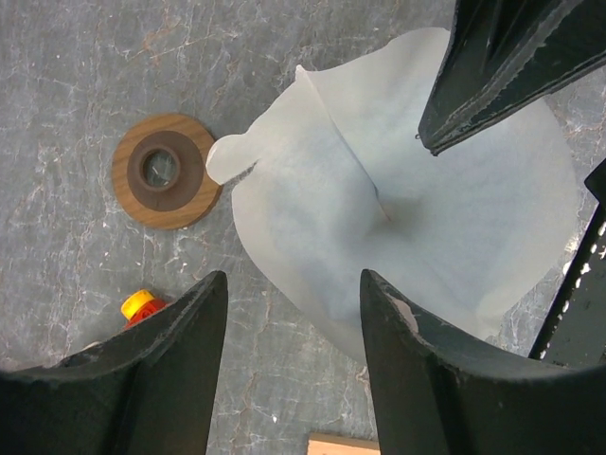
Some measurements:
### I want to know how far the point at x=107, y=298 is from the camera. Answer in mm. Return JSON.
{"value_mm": 364}

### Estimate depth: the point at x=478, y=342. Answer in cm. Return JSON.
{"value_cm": 8.5}

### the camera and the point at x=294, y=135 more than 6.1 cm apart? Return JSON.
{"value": true}

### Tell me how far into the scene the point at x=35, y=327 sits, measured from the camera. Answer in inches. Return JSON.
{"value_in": 14.6}

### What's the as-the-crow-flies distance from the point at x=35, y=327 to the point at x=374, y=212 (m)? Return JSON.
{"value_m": 0.355}

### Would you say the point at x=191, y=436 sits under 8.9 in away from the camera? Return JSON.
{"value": true}

